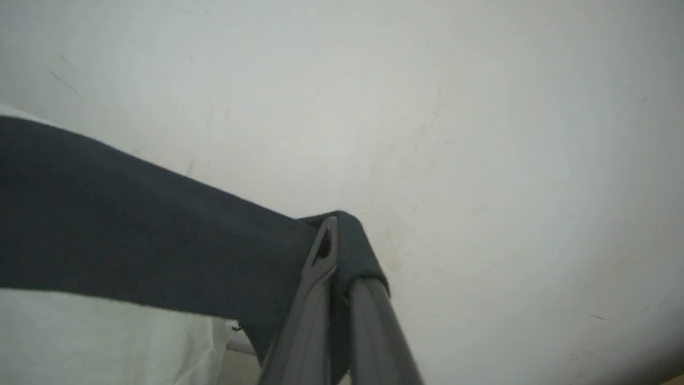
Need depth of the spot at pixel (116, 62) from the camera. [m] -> 0.250 meters
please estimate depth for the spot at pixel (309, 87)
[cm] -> 25.8 centimeters
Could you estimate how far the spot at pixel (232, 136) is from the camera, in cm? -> 28.7 centimeters
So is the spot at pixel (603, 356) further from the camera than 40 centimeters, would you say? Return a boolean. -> true
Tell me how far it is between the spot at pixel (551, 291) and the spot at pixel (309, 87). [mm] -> 464 millimeters
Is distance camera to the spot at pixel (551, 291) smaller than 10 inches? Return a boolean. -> false
